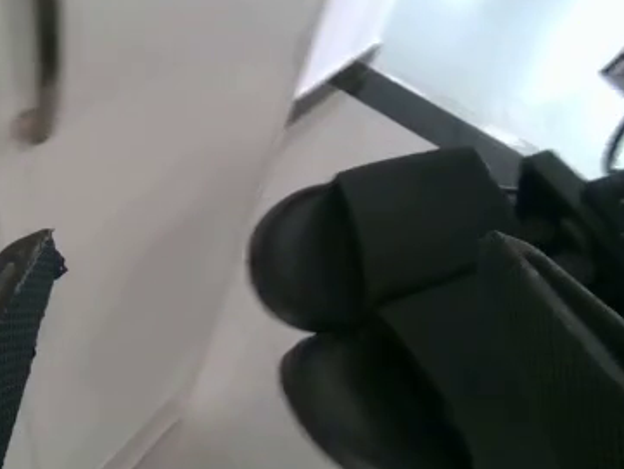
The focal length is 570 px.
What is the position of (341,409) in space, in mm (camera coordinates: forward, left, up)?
(286, -14, -88)

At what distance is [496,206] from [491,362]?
82 mm

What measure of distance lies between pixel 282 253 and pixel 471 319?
0.100 metres

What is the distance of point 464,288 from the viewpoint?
286 millimetres

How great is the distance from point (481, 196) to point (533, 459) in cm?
12.9

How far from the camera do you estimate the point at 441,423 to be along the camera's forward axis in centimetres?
27.8

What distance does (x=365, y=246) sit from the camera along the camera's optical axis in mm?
300

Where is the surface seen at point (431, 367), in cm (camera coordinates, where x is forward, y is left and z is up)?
(27.4, -5.5, -6.3)

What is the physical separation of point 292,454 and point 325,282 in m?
0.624

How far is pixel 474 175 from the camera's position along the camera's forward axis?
316 mm

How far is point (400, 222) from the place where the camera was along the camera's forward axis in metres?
0.305

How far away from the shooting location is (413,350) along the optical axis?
0.905 ft

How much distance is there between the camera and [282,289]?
29.6 centimetres

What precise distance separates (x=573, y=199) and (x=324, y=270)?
0.125 meters

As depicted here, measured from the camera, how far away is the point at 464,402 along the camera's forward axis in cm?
26.8

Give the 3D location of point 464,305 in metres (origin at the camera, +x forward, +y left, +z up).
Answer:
(0.282, -0.071, -0.034)

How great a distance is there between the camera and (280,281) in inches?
11.76
